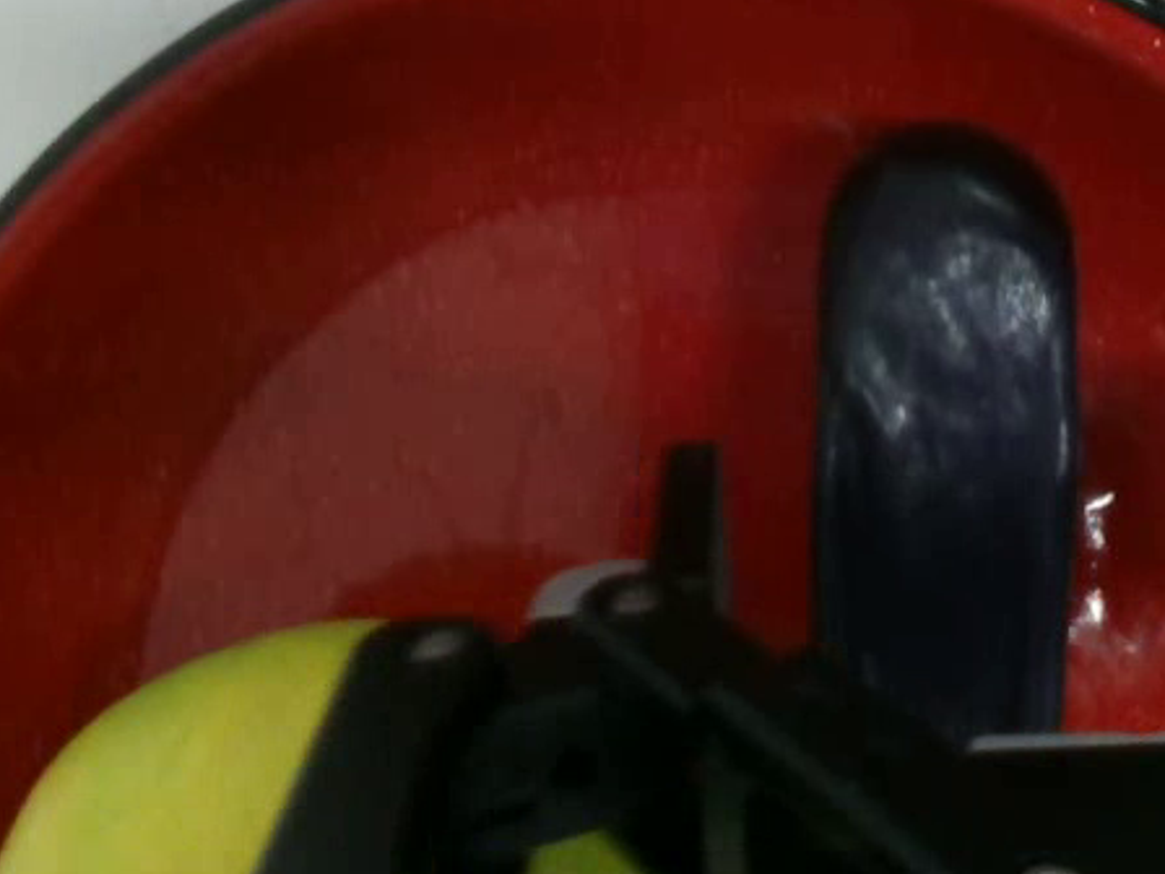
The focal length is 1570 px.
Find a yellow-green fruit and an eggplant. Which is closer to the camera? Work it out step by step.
Yellow-green fruit: pixel (154, 792), depth ≈ 17.2 cm
Eggplant: pixel (947, 391), depth ≈ 19.8 cm
Depths: 17.2 < 19.8
Closer: yellow-green fruit
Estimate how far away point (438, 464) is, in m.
0.233
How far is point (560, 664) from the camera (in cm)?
13.6
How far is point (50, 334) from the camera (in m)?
0.212
